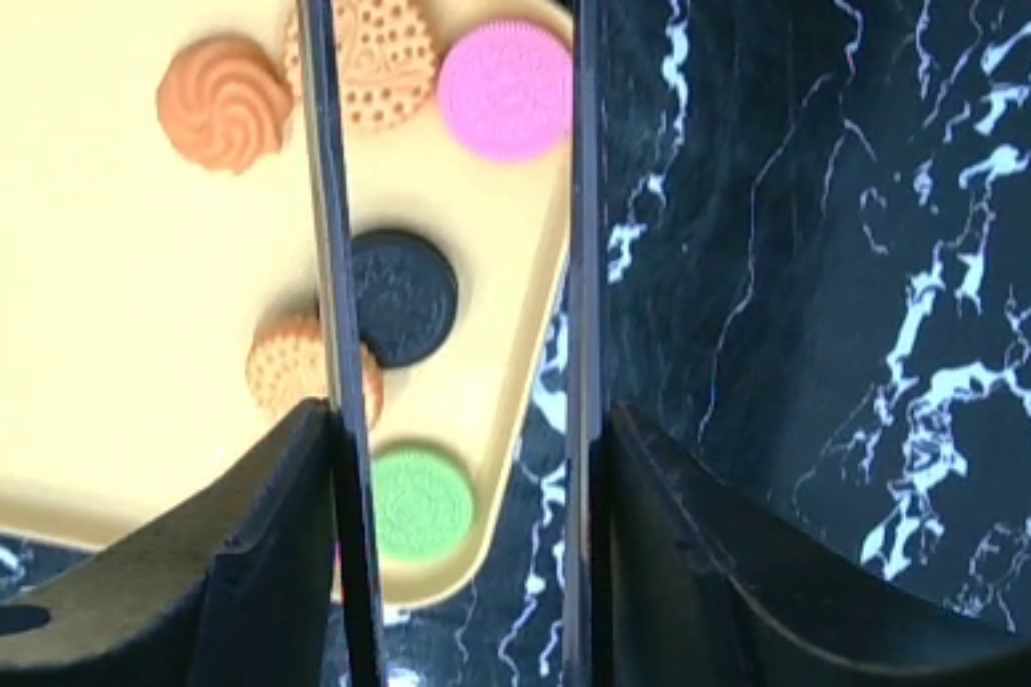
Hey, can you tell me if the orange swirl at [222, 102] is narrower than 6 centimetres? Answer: yes
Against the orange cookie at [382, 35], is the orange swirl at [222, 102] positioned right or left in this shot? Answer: left
